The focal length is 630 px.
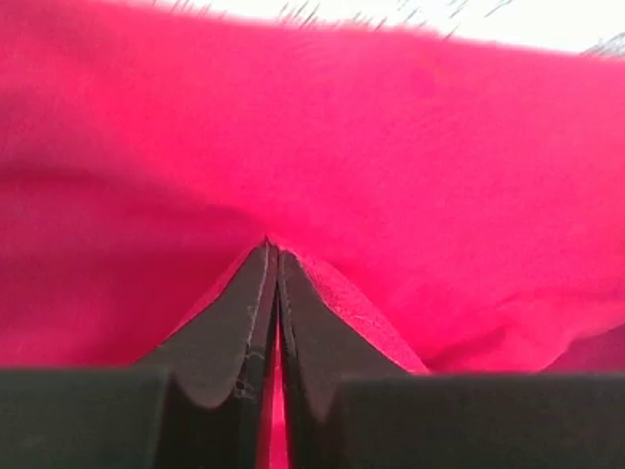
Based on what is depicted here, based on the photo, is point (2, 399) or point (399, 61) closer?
point (2, 399)

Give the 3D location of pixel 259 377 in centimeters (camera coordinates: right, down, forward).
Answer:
(-0.7, 1.8, 8.1)

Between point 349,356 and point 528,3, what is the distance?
0.146 meters

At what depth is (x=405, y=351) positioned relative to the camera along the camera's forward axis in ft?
0.644

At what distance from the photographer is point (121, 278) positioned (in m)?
0.165

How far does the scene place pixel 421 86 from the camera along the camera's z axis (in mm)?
177

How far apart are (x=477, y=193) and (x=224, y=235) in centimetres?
7.9

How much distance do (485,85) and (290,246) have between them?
75mm

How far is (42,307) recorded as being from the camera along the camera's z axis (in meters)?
0.159

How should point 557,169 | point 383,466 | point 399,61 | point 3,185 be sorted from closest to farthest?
point 383,466, point 3,185, point 399,61, point 557,169

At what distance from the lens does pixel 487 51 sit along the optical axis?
0.607ft

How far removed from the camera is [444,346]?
0.671ft

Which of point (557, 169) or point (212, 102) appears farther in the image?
point (557, 169)

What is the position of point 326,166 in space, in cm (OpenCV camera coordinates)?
(0.4, -1.9, 17.2)

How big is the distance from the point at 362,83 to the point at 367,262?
5.2cm

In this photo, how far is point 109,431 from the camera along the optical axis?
0.031 m

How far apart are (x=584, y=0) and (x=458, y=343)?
114mm

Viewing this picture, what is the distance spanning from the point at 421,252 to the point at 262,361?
0.117 metres

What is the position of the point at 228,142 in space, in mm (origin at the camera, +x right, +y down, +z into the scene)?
(-22, -24, 160)

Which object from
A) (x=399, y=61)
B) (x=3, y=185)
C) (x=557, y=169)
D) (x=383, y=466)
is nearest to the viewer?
(x=383, y=466)

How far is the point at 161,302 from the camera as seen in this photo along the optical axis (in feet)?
0.559

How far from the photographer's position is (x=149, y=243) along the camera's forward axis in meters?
0.164

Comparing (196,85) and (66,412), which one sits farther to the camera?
(196,85)
